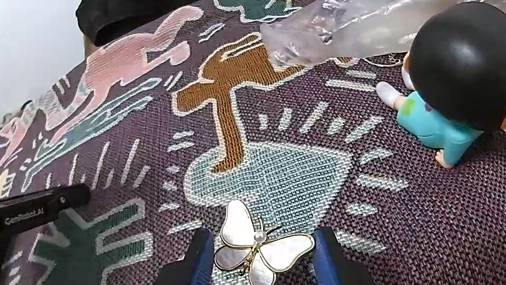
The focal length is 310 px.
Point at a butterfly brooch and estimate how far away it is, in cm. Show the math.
Location: (247, 248)
Opposite edges: (220, 231), (291, 267)
Span in the image = √((291 − 220)² + (267 − 231)²) = 80 px
Actual span ≈ 3.5 cm
Depth = focal length × actual span / span in the image = 310 × 3.5 / 80 = 13.6 cm
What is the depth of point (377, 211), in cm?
15.6
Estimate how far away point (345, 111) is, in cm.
21.2
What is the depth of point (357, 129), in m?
0.197
